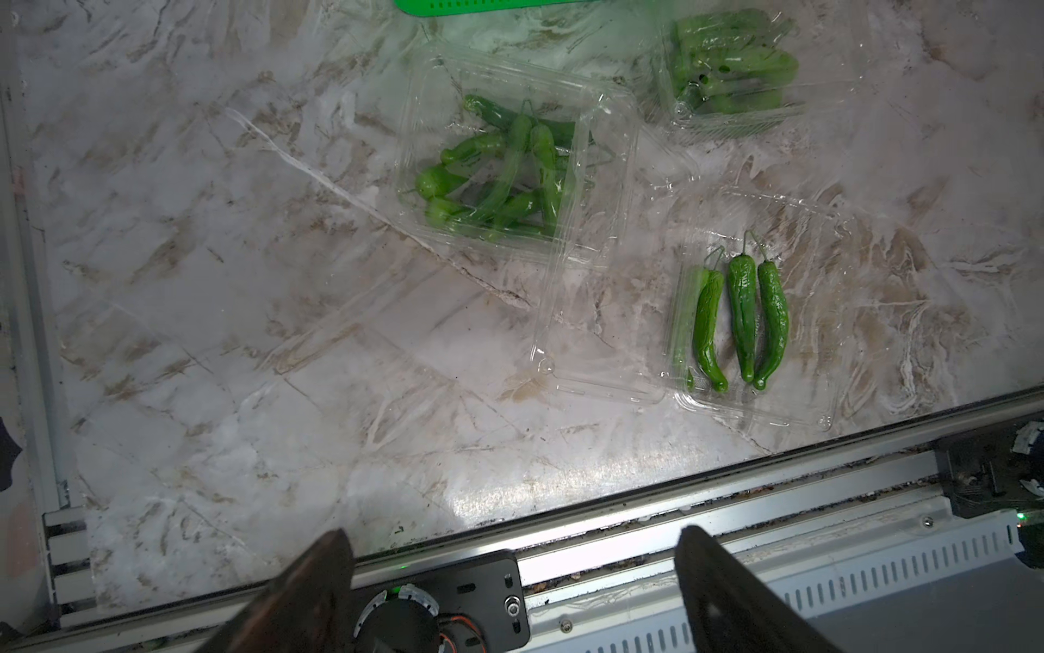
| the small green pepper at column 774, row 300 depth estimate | 0.32 metres. |
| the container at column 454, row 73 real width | 0.21 metres. |
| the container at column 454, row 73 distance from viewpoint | 0.32 metres. |
